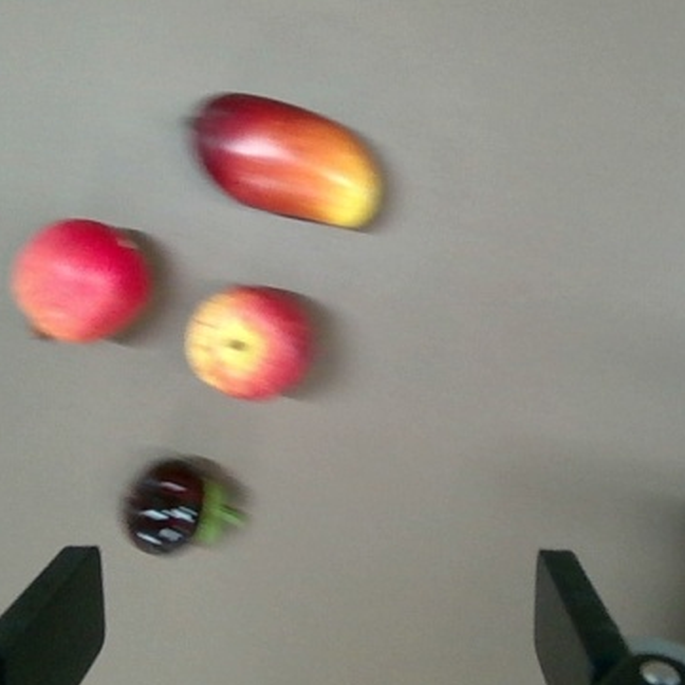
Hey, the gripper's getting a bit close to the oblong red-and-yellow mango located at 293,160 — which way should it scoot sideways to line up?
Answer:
Left.
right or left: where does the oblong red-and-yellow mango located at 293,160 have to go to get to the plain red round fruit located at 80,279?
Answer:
Left.
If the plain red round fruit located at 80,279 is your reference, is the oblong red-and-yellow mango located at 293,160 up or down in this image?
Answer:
Up.
